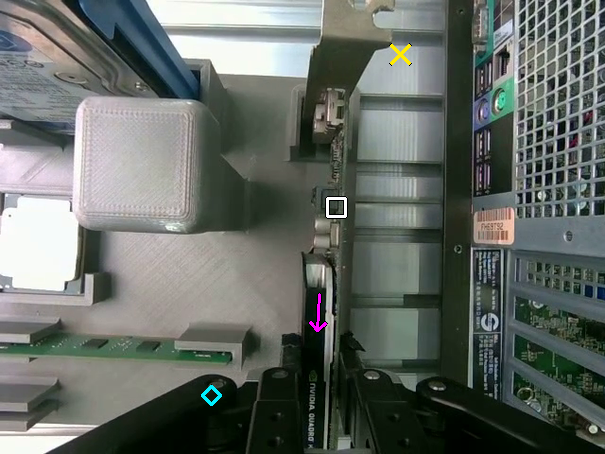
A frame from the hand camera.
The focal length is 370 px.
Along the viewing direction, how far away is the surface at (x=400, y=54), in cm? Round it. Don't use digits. twenty-two centimetres
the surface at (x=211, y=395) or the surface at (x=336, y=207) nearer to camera the surface at (x=211, y=395)
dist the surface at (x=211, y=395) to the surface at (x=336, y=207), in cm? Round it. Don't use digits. eight centimetres
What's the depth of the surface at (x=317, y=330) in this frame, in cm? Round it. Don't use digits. fourteen centimetres
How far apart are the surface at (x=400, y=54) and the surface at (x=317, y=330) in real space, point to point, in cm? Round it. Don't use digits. eighteen centimetres
